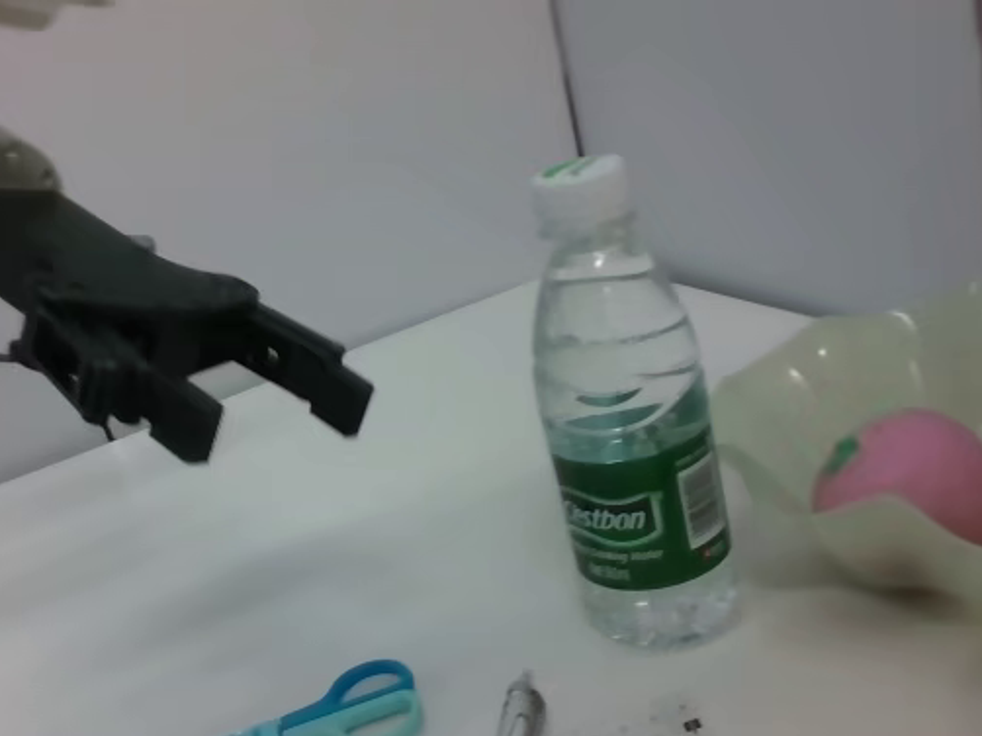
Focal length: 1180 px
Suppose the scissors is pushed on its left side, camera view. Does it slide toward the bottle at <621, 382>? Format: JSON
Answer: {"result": "yes"}
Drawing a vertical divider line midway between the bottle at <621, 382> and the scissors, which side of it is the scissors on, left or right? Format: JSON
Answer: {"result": "left"}
